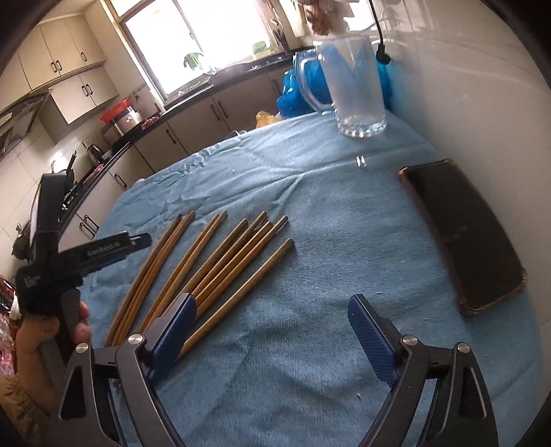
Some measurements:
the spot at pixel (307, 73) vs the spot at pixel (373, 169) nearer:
the spot at pixel (373, 169)
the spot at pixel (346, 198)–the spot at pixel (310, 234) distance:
6 cm
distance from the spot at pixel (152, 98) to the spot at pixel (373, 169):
209 cm
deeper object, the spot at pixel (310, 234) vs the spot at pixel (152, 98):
the spot at pixel (152, 98)
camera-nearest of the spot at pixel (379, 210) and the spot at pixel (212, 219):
the spot at pixel (379, 210)
